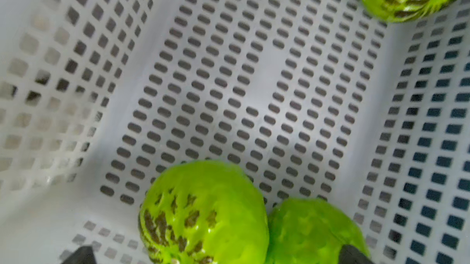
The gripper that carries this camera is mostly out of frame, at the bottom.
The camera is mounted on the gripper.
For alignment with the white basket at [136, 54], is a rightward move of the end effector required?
no
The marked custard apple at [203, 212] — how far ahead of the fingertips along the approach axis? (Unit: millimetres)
approximately 32 mm
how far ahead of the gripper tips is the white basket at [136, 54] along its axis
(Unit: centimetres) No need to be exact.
approximately 13 cm
